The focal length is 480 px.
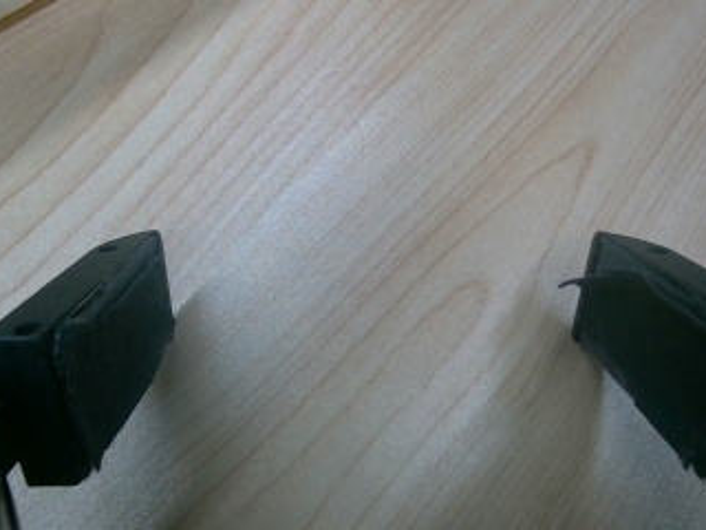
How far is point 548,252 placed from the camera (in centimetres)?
10.9

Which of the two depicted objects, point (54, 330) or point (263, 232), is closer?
point (54, 330)

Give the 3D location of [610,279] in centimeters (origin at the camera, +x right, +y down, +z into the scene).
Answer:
(4.2, 0.2, 7.9)

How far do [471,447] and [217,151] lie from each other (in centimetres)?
8.8

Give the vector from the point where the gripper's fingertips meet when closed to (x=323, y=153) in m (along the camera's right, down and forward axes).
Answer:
(-0.014, -0.029, 0.006)

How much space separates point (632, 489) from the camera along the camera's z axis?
0.293 feet

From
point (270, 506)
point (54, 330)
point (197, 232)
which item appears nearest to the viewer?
point (54, 330)

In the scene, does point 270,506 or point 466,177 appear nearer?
point 270,506

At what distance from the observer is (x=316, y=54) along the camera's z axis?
5.18 inches

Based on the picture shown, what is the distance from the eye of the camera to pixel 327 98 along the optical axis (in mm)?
125

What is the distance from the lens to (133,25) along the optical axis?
0.134 meters

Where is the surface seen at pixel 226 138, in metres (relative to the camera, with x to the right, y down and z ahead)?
(-0.032, -0.032, 0.119)

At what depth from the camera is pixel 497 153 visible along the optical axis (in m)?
0.119

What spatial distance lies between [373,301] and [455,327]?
18mm

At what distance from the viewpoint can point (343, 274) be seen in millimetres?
105

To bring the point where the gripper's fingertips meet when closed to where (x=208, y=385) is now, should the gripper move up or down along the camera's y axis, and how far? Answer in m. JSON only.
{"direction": "down", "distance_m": 0.022}

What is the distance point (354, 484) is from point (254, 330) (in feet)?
0.117

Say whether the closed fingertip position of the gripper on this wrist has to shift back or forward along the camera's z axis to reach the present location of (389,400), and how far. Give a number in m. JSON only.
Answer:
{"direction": "back", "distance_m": 0.017}

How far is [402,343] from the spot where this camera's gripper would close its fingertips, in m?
0.019

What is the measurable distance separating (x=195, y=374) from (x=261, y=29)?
97mm

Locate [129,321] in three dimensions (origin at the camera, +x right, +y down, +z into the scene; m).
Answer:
(-0.036, 0.009, 0.075)

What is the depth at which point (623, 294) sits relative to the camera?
0.076m

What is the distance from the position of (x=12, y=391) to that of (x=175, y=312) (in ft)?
0.143

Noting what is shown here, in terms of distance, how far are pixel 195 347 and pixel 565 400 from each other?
7.5cm

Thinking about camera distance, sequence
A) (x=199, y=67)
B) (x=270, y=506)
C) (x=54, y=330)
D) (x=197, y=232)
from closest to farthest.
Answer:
(x=54, y=330)
(x=270, y=506)
(x=197, y=232)
(x=199, y=67)

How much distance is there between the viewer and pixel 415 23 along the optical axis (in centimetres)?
13.7
